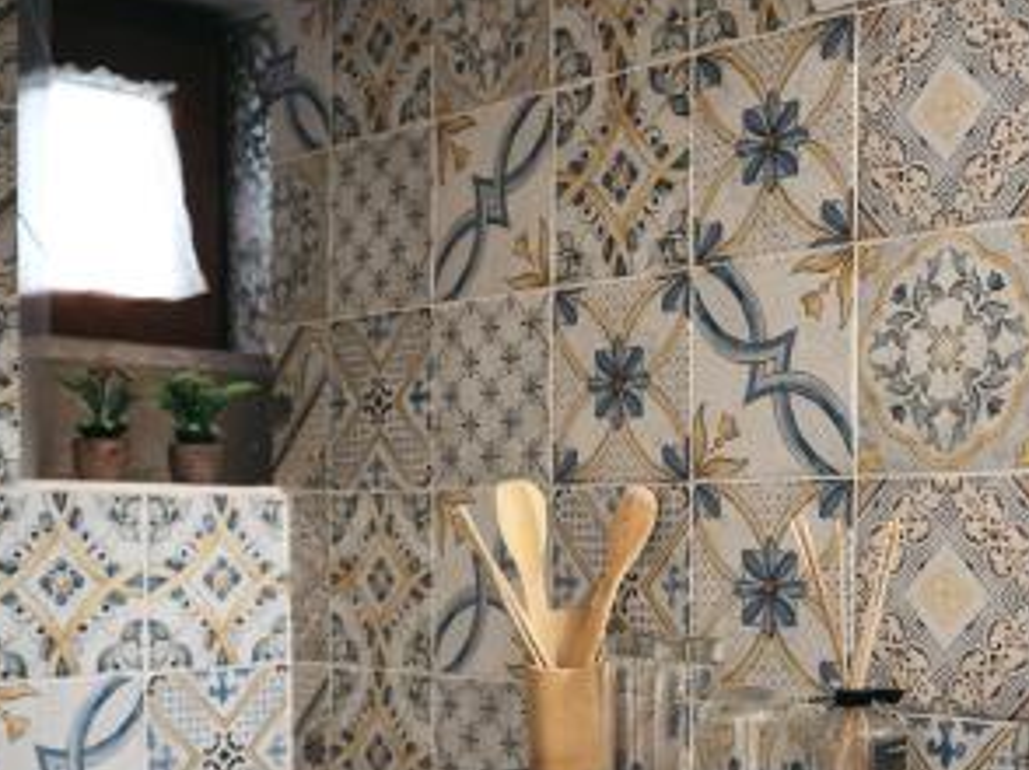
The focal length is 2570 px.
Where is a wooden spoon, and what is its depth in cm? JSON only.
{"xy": [614, 572], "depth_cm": 226.5}
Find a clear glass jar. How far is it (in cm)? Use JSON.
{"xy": [855, 768], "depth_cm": 208.2}
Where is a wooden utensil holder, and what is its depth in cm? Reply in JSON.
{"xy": [568, 726], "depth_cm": 226.8}
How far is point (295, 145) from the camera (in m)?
2.75
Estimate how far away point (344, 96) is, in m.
2.69
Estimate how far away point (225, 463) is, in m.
2.80
